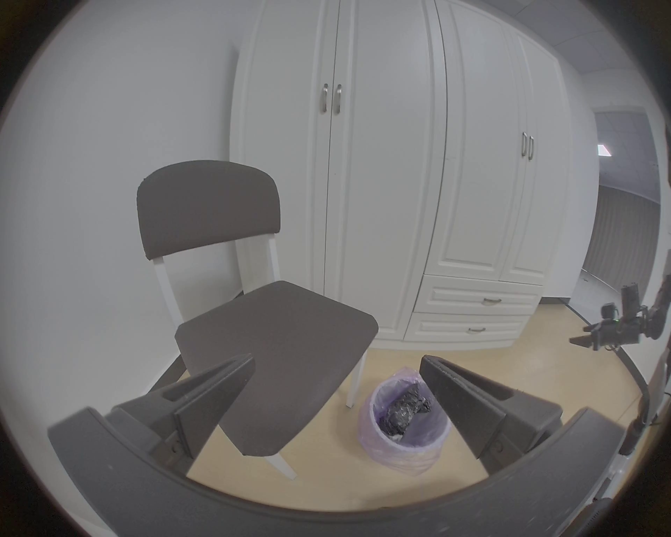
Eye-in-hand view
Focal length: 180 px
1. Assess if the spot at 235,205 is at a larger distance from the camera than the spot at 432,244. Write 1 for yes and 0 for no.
0
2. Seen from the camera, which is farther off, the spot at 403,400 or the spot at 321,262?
The spot at 321,262.
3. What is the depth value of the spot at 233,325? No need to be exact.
About 38 centimetres.
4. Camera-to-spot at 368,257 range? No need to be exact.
About 69 centimetres.
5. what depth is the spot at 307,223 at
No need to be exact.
About 66 centimetres.
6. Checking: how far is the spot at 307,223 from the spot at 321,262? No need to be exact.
About 16 centimetres.
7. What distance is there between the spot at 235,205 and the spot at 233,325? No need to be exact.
About 30 centimetres.
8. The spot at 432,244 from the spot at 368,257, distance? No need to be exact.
About 25 centimetres.
